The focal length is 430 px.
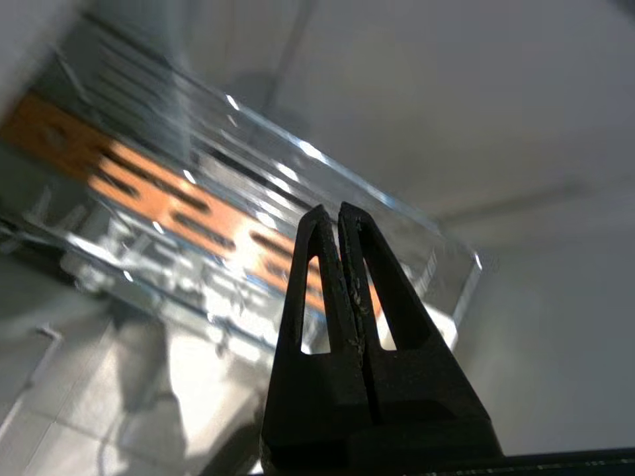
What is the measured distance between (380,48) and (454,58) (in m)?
0.064

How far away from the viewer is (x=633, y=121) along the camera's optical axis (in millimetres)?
344

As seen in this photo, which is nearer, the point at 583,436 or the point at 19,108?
the point at 583,436

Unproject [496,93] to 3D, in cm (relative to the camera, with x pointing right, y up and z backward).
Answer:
(15.3, 12.4, -37.2)

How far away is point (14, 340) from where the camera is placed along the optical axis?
38.4 cm

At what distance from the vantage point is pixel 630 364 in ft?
0.821

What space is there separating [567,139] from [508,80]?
3.53 inches

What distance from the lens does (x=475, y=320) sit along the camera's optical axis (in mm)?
441

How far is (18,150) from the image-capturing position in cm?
36.2

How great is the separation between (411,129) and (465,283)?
0.603 feet

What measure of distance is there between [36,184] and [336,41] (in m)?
0.302

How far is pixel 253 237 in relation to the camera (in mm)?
382

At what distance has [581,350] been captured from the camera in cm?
29.1

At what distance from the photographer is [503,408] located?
0.337m

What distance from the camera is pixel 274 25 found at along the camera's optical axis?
397mm

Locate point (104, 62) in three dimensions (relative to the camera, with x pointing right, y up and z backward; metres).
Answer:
(-0.210, 0.173, -0.421)

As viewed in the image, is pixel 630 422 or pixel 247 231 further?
pixel 247 231

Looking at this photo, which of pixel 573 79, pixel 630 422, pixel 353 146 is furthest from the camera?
pixel 353 146

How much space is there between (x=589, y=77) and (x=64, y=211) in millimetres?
461

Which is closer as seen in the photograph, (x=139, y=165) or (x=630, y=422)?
(x=630, y=422)

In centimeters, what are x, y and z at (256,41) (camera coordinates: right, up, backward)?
(-6.0, 19.4, -42.6)

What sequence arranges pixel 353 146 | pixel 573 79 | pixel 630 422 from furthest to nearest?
pixel 353 146
pixel 573 79
pixel 630 422

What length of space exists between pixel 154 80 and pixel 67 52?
0.265 ft
